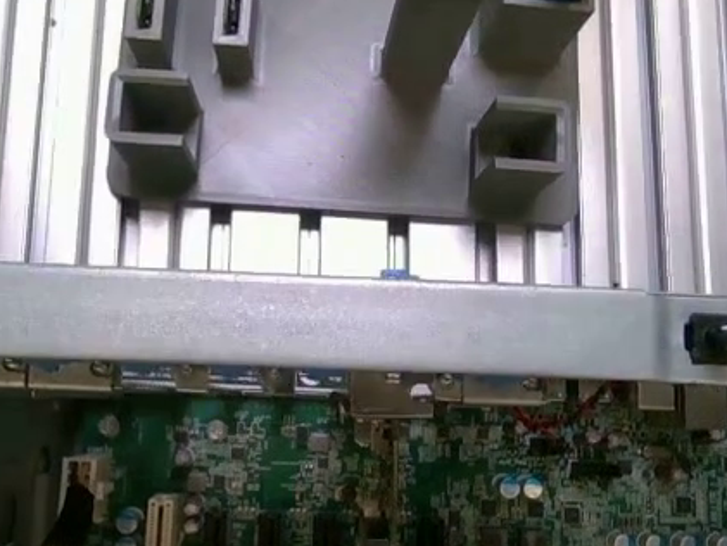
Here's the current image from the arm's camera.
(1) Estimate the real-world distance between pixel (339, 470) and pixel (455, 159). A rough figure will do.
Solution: 15 cm
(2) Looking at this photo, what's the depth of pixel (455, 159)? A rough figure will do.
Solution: 31 cm
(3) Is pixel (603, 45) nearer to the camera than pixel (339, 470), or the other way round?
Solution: pixel (339, 470)
